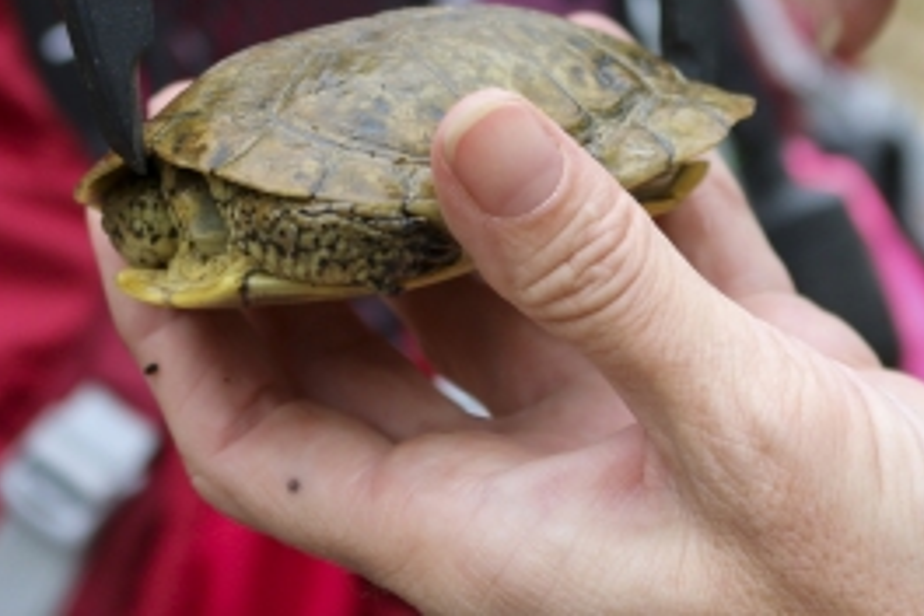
Whats the length of the turtle shell
Tell me briefly. About 91 mm.
Tell me the distance from the viewpoint to the turtle shell. Tell me briefly. Approximately 312 mm.
